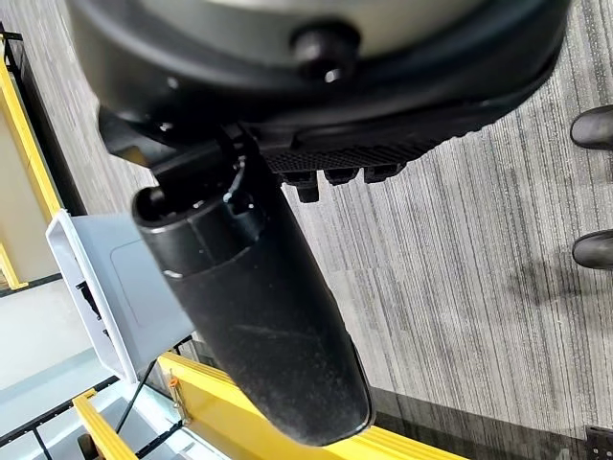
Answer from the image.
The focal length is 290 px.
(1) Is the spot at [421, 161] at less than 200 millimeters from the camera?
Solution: No
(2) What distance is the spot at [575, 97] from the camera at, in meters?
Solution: 0.427 meters
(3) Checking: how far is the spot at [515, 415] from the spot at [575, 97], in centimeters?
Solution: 61.6 centimeters
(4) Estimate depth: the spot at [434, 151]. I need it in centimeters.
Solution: 55.8 centimeters
